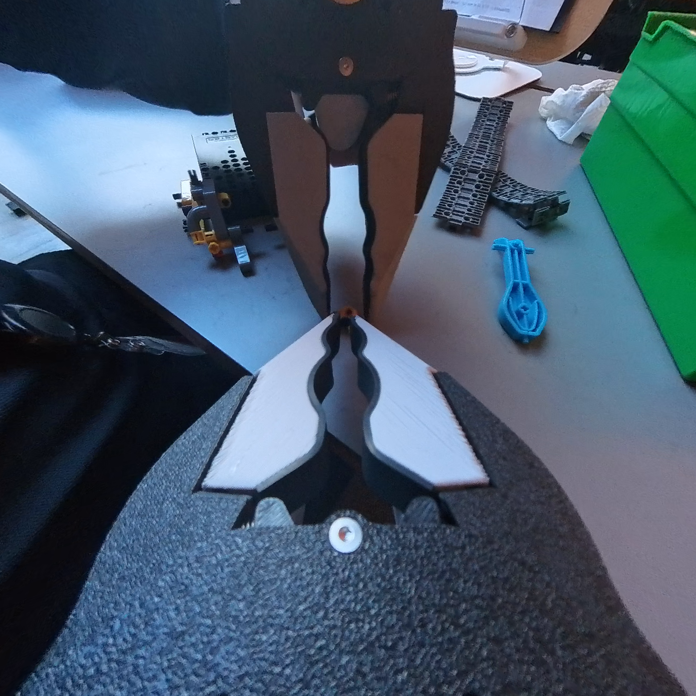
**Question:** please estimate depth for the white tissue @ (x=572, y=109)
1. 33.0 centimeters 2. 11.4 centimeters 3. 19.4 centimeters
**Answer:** 1. 33.0 centimeters

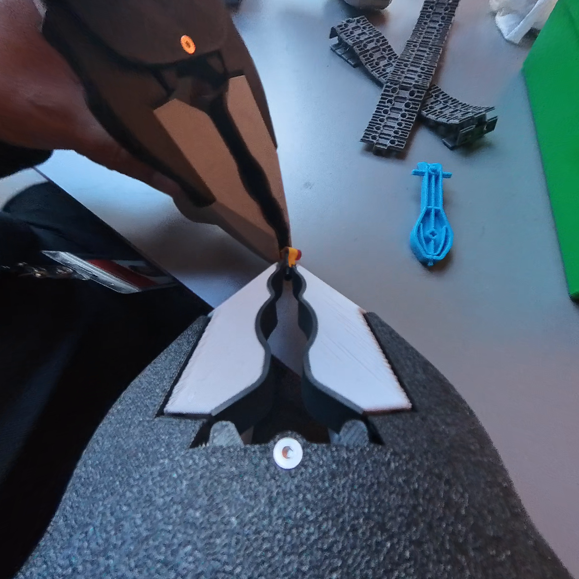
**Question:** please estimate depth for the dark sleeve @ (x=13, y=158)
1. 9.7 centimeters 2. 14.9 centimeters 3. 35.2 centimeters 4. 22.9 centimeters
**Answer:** 2. 14.9 centimeters

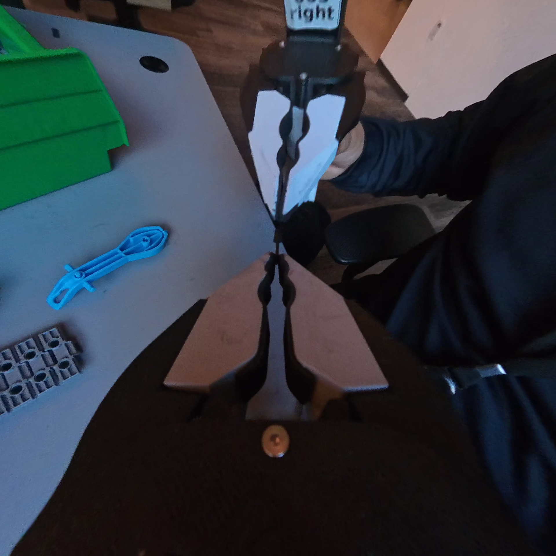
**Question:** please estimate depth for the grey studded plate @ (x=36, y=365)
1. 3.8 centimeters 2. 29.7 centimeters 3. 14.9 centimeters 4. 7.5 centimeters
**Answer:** 3. 14.9 centimeters

